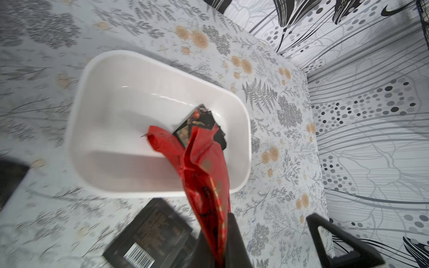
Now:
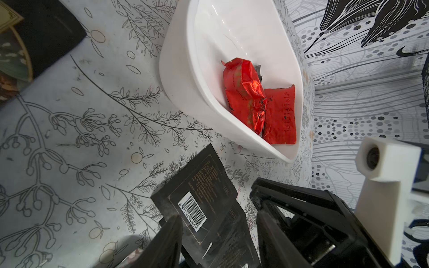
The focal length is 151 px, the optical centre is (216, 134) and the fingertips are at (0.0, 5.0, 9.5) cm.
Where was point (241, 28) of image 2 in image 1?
[160, 87]
